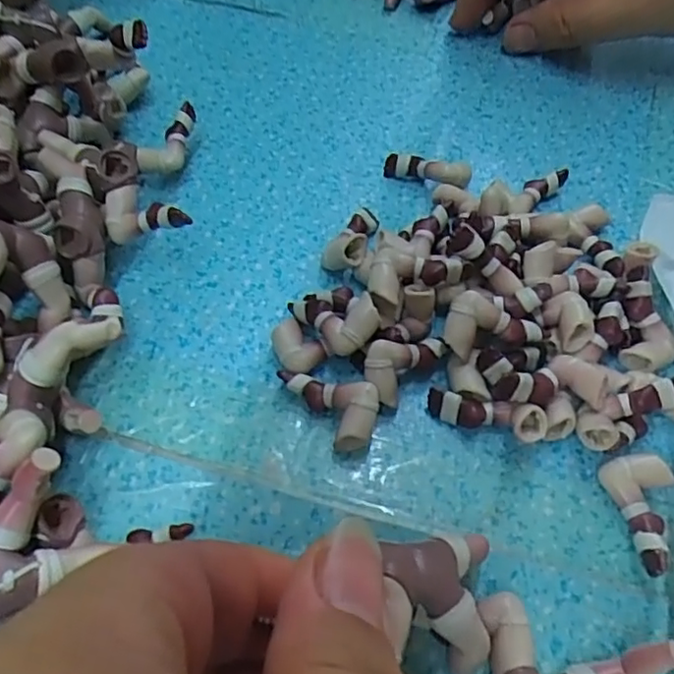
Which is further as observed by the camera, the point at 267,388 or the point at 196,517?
the point at 267,388

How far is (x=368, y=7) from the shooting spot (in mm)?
280

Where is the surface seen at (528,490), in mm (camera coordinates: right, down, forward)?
(47, 38, 150)

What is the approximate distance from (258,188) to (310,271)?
42mm

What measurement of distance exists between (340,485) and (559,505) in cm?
5.4

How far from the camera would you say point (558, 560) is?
0.140 meters

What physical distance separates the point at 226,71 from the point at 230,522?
187mm

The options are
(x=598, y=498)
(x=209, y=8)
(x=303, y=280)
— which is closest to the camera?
(x=598, y=498)

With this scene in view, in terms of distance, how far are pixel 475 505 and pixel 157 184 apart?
0.146 meters

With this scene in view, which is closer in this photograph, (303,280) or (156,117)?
(303,280)

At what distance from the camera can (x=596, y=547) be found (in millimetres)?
143

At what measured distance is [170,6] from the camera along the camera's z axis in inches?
10.96

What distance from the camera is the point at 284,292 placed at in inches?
7.21

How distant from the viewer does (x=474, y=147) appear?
22.3 centimetres

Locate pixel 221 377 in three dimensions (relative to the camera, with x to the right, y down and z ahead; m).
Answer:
(-0.032, 0.011, 0.166)

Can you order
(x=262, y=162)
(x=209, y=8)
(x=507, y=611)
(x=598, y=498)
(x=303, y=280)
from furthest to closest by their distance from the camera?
(x=209, y=8) > (x=262, y=162) > (x=303, y=280) > (x=598, y=498) > (x=507, y=611)

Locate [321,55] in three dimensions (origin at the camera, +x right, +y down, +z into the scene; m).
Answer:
(-0.006, -0.119, 0.256)

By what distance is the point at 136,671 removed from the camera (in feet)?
0.187

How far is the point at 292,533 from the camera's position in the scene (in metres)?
0.142

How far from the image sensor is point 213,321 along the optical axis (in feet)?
0.576

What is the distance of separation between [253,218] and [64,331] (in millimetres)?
82

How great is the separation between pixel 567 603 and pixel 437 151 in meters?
0.153

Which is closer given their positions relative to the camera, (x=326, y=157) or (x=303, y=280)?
(x=303, y=280)
